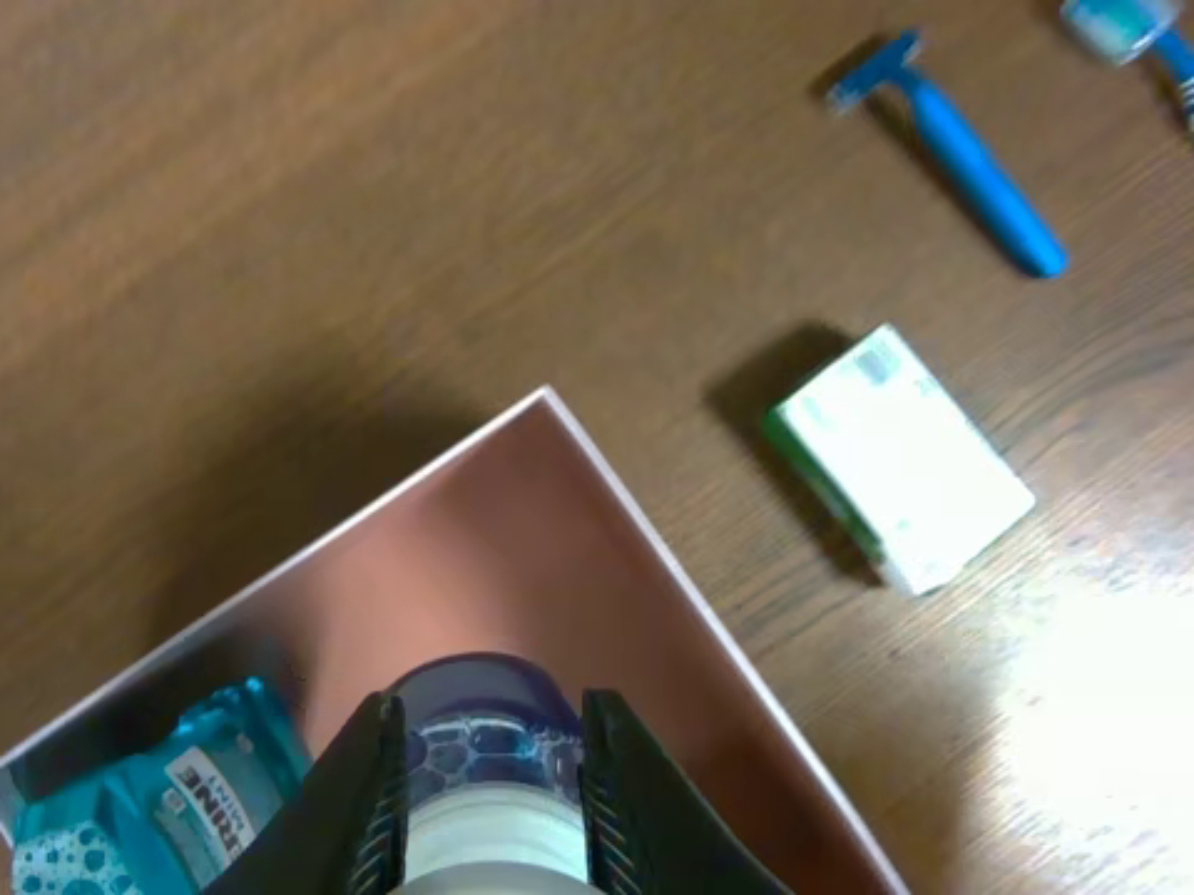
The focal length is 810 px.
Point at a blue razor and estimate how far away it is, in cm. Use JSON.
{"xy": [1008, 215], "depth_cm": 31.5}
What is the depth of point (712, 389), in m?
0.321
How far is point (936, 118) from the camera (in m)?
0.314
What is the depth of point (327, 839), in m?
0.061
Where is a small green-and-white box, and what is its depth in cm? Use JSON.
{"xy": [904, 468], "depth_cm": 28.9}
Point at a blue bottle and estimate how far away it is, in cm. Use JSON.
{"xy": [150, 824], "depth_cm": 18.8}
